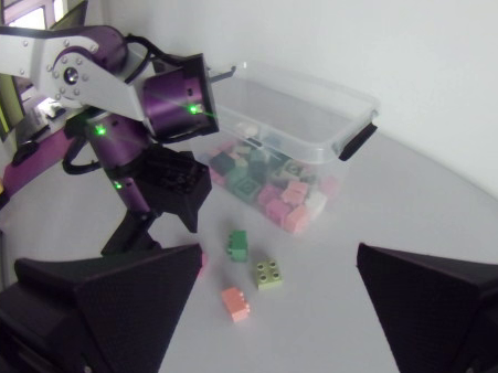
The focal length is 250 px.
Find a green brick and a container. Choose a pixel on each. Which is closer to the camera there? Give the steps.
Green brick: at (268, 276), depth: about 29.6 cm
Container: at (296, 126), depth: about 44.1 cm
Compare the depths: 29.6 < 44.1
Closer: green brick
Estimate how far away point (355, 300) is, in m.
0.294
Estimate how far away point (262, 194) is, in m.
0.361
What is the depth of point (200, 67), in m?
0.166
